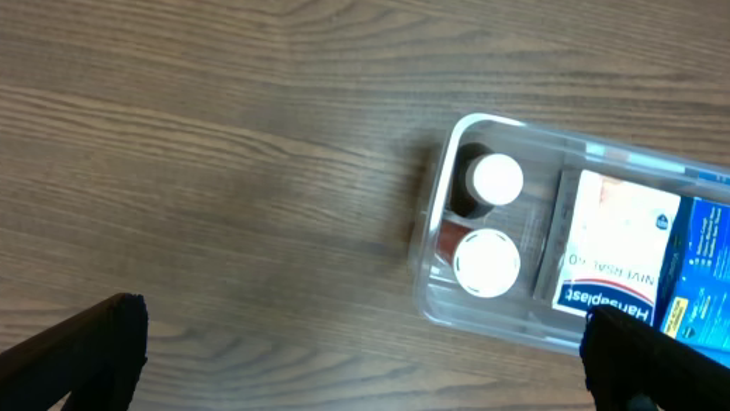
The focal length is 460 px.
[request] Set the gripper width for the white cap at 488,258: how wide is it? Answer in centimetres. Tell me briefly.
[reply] The white cap at 488,258 is roughly 3.3 centimeters across.
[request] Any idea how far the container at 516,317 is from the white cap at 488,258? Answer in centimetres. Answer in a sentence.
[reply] The distance from the container at 516,317 to the white cap at 488,258 is 15.0 centimeters.
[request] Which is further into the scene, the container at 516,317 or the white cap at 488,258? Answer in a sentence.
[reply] Of the container at 516,317 and the white cap at 488,258, the one with the larger depth is the container.
